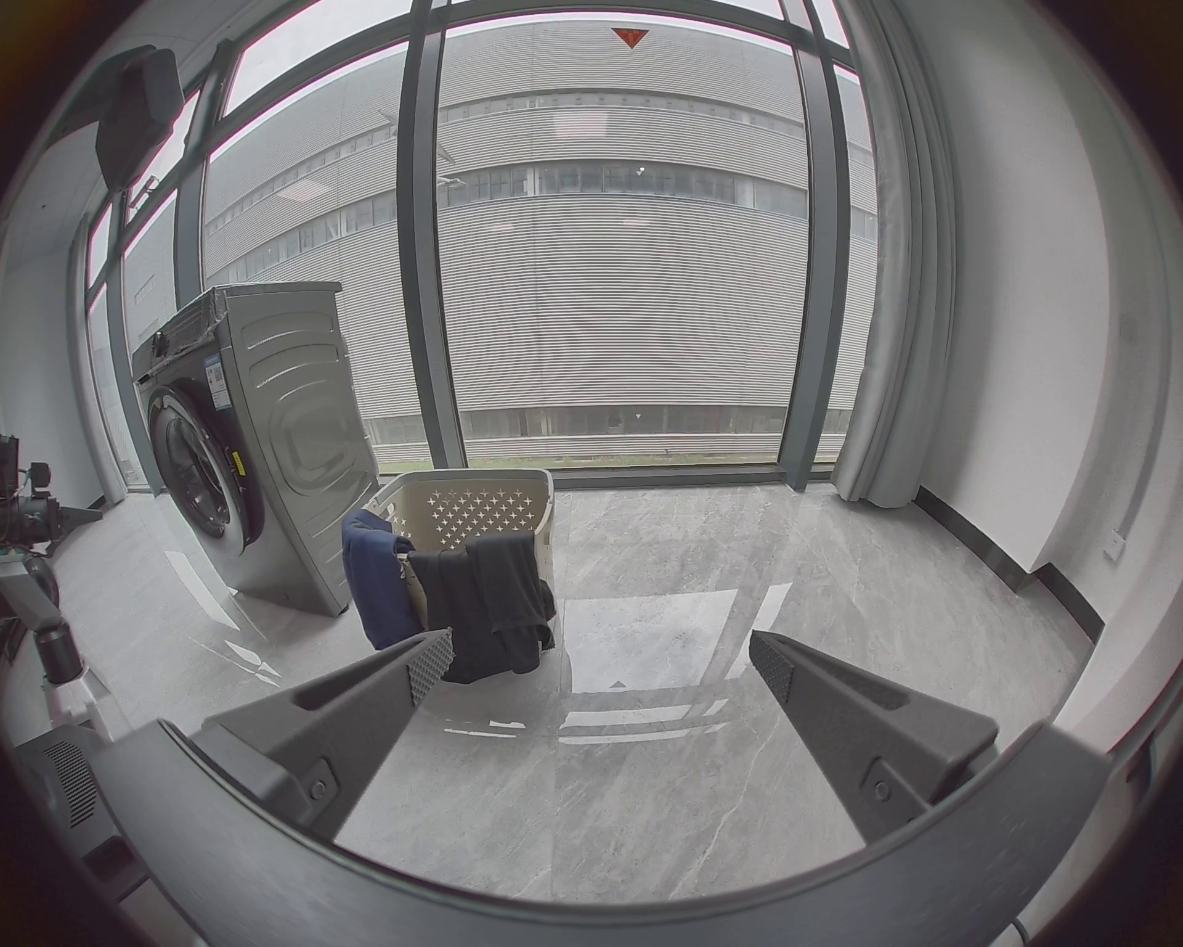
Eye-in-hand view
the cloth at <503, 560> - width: 92 mm
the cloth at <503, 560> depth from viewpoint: 455 mm
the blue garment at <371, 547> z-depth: 451 mm
